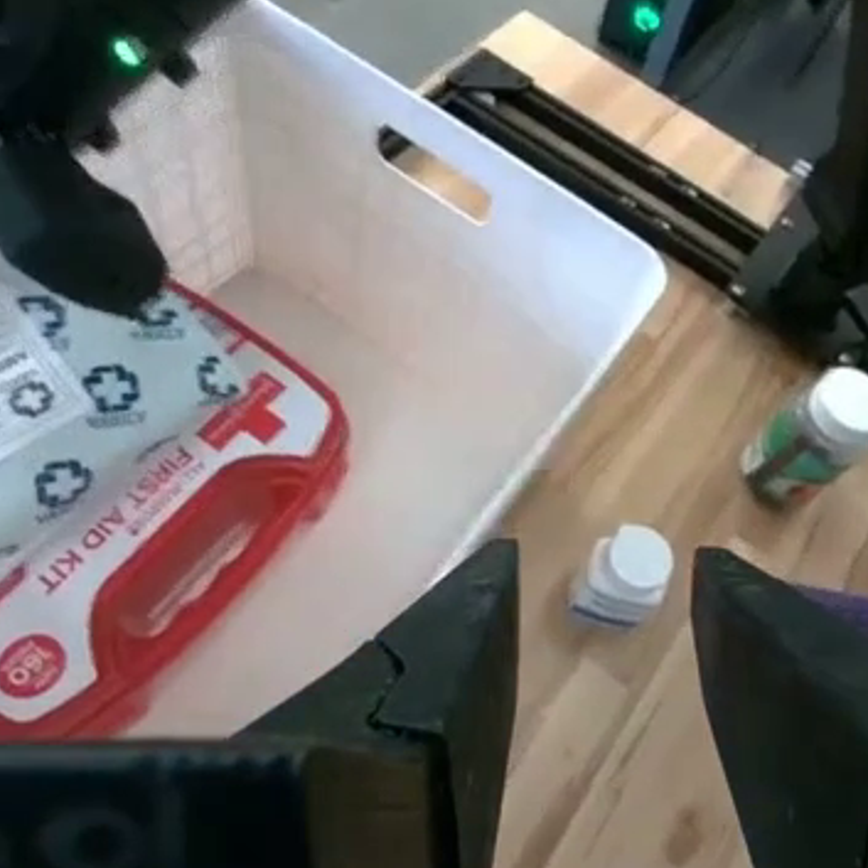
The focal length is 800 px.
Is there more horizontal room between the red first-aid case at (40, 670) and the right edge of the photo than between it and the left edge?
yes
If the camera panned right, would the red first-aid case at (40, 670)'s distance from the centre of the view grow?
yes
